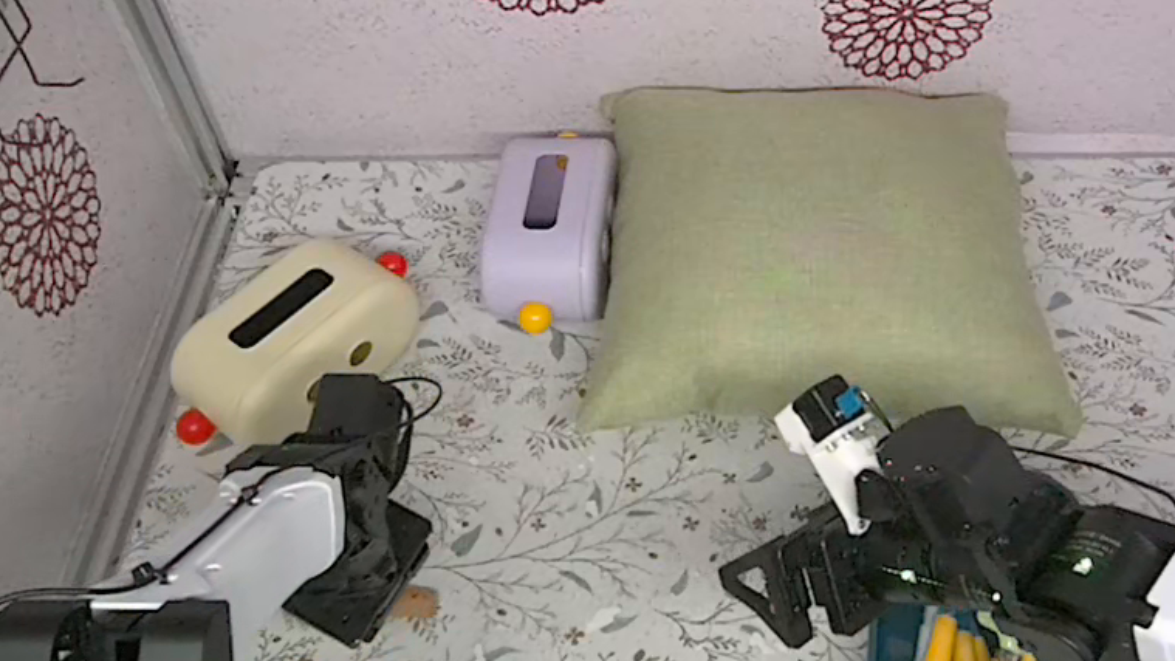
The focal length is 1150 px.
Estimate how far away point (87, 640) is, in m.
0.484
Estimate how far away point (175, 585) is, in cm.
50.7
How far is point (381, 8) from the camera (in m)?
1.136
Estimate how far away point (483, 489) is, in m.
0.996
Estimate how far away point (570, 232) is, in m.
1.047
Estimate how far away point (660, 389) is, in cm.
95.0
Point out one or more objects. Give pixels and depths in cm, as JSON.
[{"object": "purple toy toaster box", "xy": [553, 209], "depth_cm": 106.1}]
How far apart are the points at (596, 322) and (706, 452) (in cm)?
15.3
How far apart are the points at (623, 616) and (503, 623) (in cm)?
9.5
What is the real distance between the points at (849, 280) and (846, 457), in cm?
28.2
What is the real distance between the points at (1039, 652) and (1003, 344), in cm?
40.3
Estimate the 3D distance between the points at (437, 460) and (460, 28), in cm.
43.2
